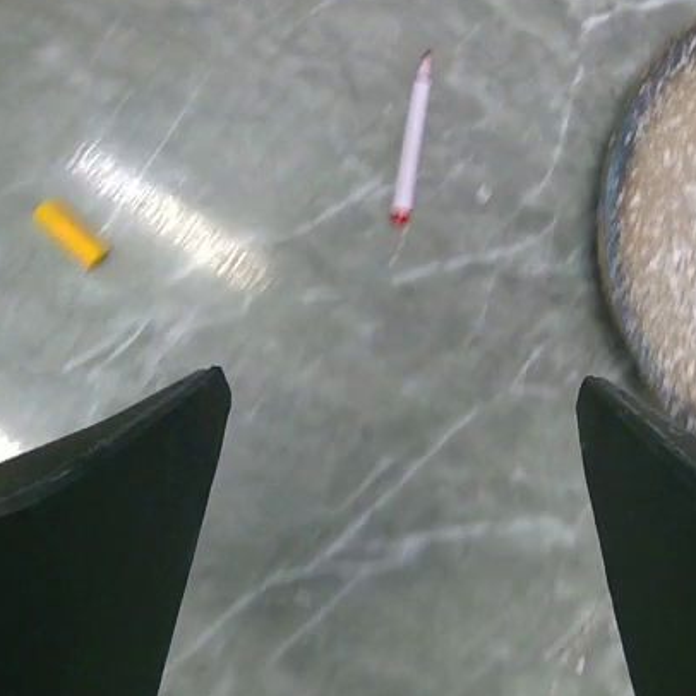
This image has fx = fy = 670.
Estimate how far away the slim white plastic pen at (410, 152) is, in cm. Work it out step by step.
Actual size ~ 8.9 cm
Opposite edges: (398, 225), (428, 51)
Apparent size = sqrt((428 - 398)**2 + (225 - 51)**2) = 177 px
Depth = focal length * actual size / apparent size = 670 * 8.9 / 177 = 33.7 cm
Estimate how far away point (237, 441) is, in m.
0.306
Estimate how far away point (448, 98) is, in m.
0.340
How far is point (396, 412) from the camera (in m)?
0.329
